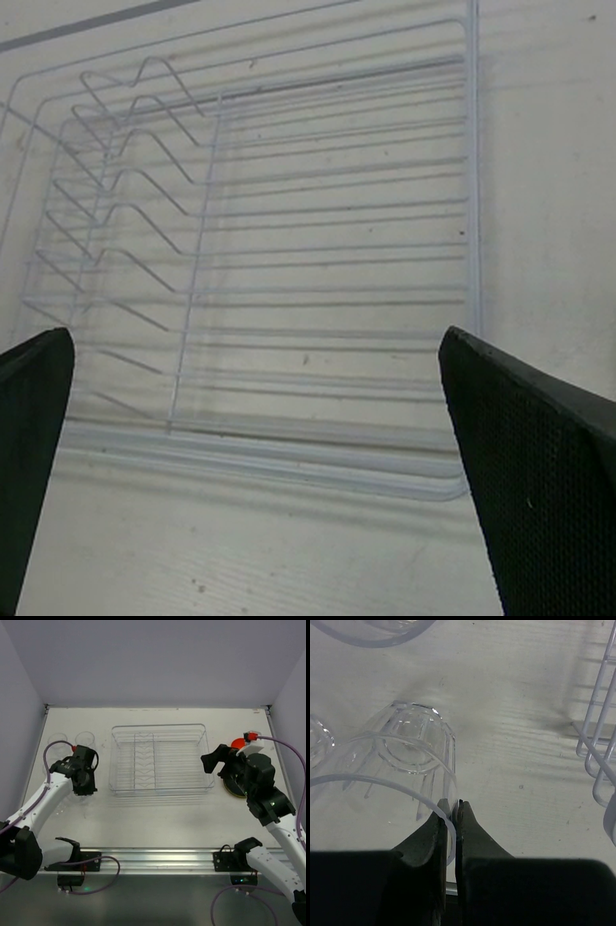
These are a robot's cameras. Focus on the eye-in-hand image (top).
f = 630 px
Along the gripper's forward direction, how far do the fingertips have left to the dish rack at (473, 258)? Measure in cm. No need to be exact. -> 16
Which way must you shift to be aligned with the dish rack at (473, 258): left or right? -> right
